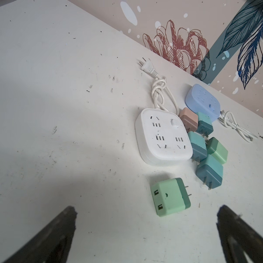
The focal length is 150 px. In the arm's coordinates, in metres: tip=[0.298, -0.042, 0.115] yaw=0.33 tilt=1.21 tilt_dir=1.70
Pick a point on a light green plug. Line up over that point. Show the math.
Light green plug: pixel (171, 197)
Where the gripper would land: (101, 234)
Error right in the image ≈ 0.081 m
Error up in the image ≈ 0.040 m
Image right, in the arm's axes = (cos(yaw), sin(yaw)) = (cos(0.33), sin(0.33)) = (0.946, 0.324)
Image up, in the arm's axes = (-sin(yaw), cos(yaw)) = (-0.324, 0.946)
Move = error right × image right + error up × image up = 0.081 × (0.946, 0.324) + 0.040 × (-0.324, 0.946) = (0.064, 0.064) m
Target = tip + move = (0.298, -0.042) + (0.064, 0.064) = (0.362, 0.022) m
Length of the move = √(0.064² + 0.064²) = 0.091 m
Lined up already (within 0.02 m)? 0.091 ≥ 0.02, so no
